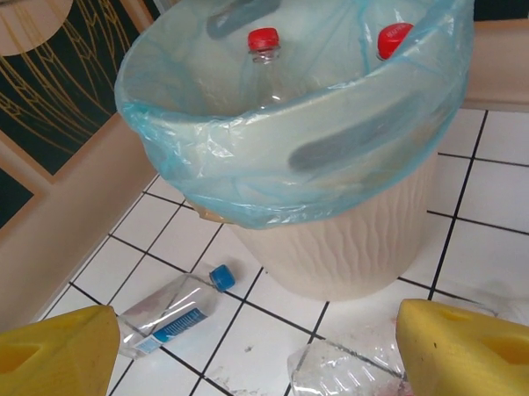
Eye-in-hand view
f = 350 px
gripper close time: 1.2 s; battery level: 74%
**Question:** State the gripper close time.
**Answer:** The gripper close time is 1.2 s.

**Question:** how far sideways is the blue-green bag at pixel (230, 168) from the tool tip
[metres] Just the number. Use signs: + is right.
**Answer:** -0.012

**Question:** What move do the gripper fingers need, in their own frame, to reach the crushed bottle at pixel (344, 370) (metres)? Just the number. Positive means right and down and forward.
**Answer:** 0.099, 0.254, 0.172

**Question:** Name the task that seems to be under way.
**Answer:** Putting plastic bottles in a bin.

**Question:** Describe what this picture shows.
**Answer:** A cream bin lined with a translucent blue bag holds bottles with red caps, while more clear plastic bottles lie on the white tiled floor near two yellow gripper fingers.

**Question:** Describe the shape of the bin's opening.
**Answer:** The bin's opening is round.

